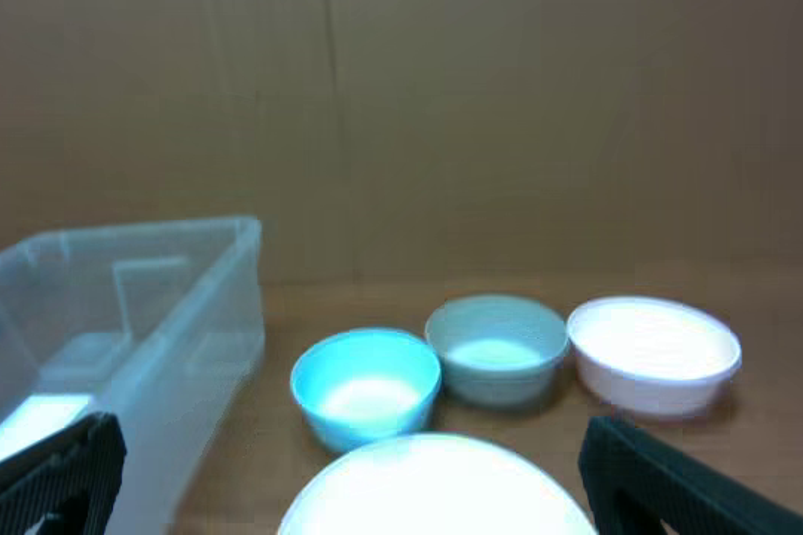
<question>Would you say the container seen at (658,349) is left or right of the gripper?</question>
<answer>Right.</answer>
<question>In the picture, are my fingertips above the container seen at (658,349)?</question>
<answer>No.</answer>
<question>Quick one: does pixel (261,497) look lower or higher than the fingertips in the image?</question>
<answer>Lower.</answer>
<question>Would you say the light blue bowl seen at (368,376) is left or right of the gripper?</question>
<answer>Right.</answer>
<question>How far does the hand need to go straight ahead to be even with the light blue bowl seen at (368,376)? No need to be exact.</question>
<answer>0.29 m.</answer>
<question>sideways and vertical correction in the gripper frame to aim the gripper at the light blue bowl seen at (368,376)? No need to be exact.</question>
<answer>Right: 0.02 m, down: 0.21 m.</answer>
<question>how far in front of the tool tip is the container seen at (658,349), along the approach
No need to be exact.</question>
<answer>0.28 m.</answer>
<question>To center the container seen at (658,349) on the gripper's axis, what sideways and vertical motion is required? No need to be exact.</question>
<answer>Right: 0.27 m, down: 0.17 m.</answer>
